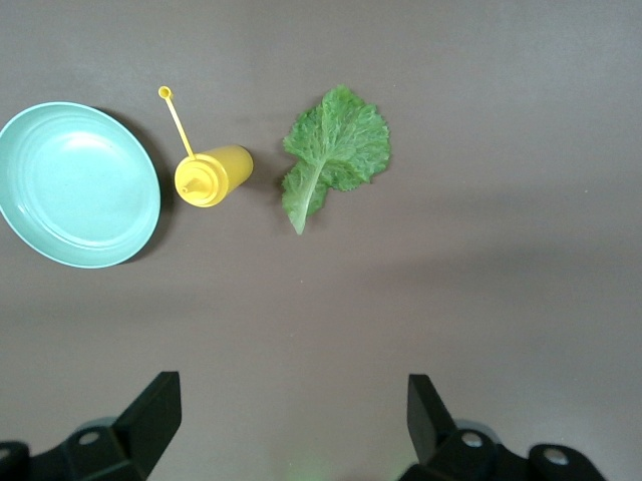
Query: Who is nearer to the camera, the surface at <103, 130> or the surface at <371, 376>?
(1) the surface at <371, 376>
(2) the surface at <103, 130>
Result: (2)
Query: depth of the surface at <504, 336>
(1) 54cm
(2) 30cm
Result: (1)
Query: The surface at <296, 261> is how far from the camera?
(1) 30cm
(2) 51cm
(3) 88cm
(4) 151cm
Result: (2)
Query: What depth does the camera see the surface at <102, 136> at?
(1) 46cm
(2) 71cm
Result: (1)
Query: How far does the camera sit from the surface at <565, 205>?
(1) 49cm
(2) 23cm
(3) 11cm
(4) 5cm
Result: (1)
